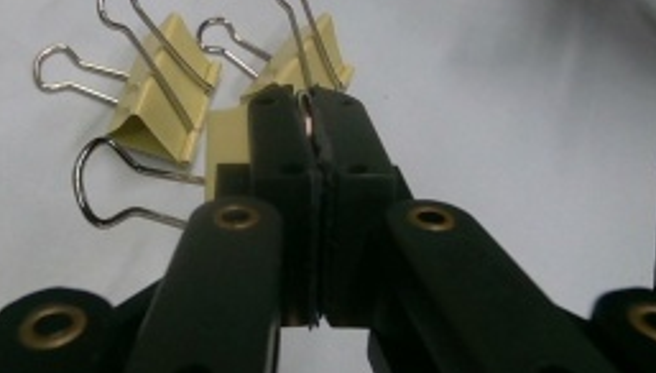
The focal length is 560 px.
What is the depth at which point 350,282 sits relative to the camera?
9.4cm

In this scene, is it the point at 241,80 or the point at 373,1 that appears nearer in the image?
the point at 241,80

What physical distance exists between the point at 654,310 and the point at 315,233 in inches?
1.84

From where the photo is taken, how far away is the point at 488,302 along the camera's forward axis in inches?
2.60

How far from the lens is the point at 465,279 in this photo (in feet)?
0.23

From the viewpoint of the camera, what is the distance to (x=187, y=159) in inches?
6.59

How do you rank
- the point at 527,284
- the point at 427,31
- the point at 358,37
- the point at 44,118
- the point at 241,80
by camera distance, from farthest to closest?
the point at 427,31 > the point at 358,37 > the point at 241,80 > the point at 44,118 > the point at 527,284

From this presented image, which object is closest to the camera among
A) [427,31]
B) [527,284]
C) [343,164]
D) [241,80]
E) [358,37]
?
[527,284]

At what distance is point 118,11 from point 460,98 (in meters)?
0.14

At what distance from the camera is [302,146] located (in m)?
0.10

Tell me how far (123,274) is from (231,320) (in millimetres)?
100

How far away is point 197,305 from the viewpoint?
0.06m

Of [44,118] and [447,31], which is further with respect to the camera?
[447,31]

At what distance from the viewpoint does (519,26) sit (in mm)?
288

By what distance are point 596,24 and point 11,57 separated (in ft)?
0.97

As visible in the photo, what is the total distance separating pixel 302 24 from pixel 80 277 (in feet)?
0.43

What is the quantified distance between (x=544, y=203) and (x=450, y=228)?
0.17 meters

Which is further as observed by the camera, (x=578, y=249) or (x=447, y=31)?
(x=447, y=31)

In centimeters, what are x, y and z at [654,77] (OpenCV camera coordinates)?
(17.8, -6.0, 32.3)

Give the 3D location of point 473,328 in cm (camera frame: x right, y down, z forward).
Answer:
(1.5, 1.5, 6.2)

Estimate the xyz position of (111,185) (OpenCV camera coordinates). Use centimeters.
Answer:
(-6.5, 0.0, 15.9)

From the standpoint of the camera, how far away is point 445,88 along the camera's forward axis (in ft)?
0.80

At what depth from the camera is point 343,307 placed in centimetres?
9.6
